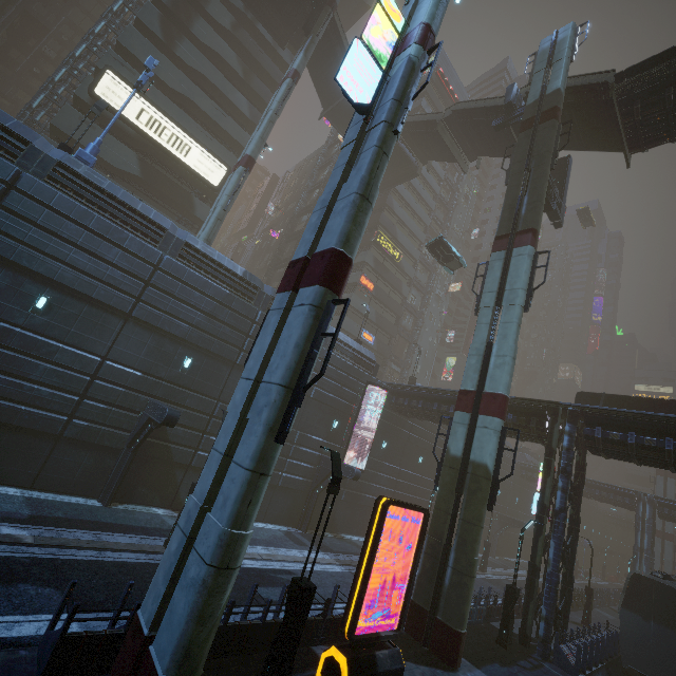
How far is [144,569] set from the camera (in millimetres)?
11305

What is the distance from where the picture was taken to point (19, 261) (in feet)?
45.8

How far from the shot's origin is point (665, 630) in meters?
18.2

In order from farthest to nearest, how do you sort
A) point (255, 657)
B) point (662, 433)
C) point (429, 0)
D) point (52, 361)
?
point (662, 433) → point (52, 361) → point (429, 0) → point (255, 657)

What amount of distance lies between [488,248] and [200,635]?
69.0 metres

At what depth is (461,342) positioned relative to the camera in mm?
58688

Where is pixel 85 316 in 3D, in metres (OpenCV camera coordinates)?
(-11.61, -0.99, 15.51)

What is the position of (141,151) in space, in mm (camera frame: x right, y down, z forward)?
(-16474, -15590, 28266)

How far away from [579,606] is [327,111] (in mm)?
52062

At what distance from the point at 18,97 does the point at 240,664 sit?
64.0m

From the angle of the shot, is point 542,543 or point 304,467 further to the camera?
point 304,467

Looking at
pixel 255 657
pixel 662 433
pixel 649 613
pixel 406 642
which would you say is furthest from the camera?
pixel 649 613

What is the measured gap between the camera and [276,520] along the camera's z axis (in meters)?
21.9

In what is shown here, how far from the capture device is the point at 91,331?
1566 cm

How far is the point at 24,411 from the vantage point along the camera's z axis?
14.0 metres

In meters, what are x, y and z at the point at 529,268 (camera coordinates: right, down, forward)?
(9.51, -3.43, 16.77)

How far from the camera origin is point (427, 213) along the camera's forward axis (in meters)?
50.0

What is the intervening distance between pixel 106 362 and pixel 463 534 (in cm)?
1736

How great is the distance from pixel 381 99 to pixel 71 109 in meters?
26.3

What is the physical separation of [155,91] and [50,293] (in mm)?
22777

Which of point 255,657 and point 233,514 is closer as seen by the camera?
point 233,514

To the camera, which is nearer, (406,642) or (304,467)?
(406,642)

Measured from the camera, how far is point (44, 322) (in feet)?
47.9
